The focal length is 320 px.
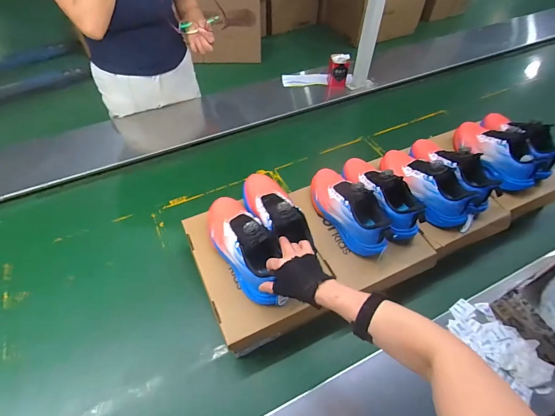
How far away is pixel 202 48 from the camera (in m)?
0.892

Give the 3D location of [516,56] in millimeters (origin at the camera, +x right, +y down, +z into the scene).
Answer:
(1053, -668, 1396)

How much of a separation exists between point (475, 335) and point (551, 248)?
12.42 inches

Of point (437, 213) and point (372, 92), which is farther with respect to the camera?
point (372, 92)

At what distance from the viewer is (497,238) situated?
82.8 cm

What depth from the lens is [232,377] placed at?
0.662 meters

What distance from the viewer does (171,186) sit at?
1030 mm

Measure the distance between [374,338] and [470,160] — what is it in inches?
20.60

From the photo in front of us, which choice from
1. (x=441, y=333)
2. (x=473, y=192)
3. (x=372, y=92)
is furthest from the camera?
(x=372, y=92)

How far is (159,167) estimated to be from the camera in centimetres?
104.6

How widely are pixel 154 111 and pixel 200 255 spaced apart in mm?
684

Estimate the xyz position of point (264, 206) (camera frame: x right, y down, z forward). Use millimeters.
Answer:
(-27, -3, 663)

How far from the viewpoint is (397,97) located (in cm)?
124.2

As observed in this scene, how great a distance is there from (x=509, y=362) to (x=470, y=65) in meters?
1.274

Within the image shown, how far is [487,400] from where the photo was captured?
0.988 feet

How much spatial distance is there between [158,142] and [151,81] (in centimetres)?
21.2

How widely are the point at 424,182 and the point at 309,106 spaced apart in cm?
62.9

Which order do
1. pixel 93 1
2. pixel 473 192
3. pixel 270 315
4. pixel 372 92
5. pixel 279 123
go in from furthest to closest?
pixel 372 92 → pixel 279 123 → pixel 93 1 → pixel 473 192 → pixel 270 315

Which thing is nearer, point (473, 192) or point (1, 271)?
point (473, 192)

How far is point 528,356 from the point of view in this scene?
629 mm

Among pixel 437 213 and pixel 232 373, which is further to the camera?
pixel 437 213

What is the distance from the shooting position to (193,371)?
0.664m

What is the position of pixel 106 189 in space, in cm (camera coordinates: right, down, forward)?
(-52.0, -5.7, 96.2)
